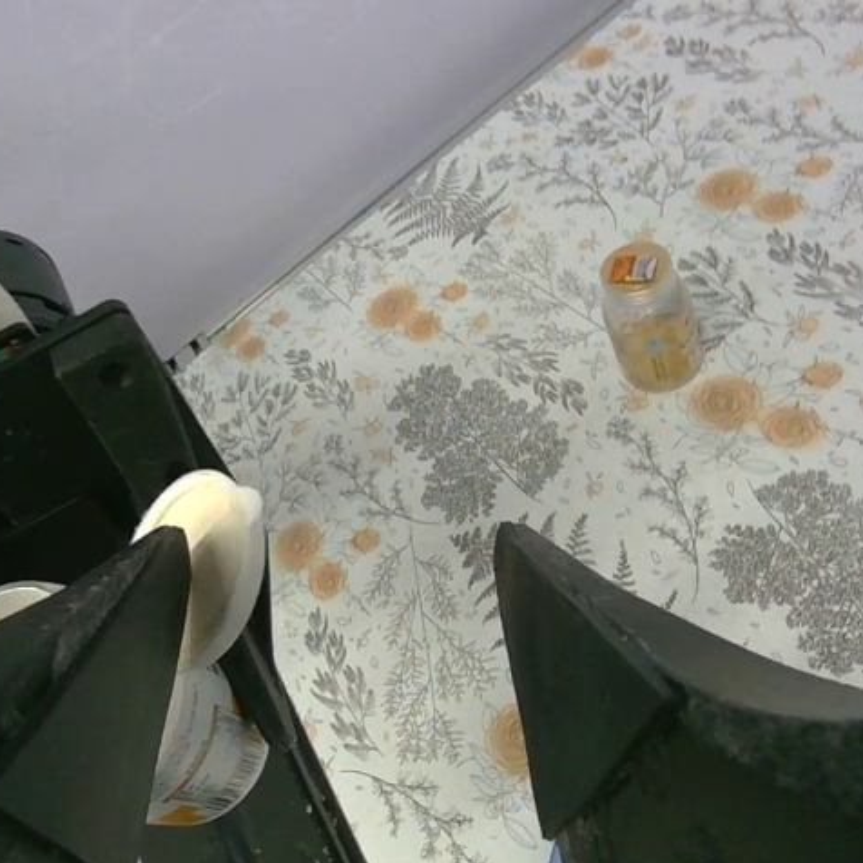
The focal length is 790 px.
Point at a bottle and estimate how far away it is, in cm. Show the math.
Pixel: (649, 309)
Edges: (606, 328), (692, 306)
Apparent span = sqrt((692 - 606)**2 + (328 - 306)**2) = 89 px
Real span ~ 4.9 cm
Depth = focal length * real span / apparent span = 790 * 4.9 / 89 = 43.5 cm
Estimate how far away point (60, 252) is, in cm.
73.0
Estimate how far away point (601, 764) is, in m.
0.089
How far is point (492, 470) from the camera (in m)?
0.537
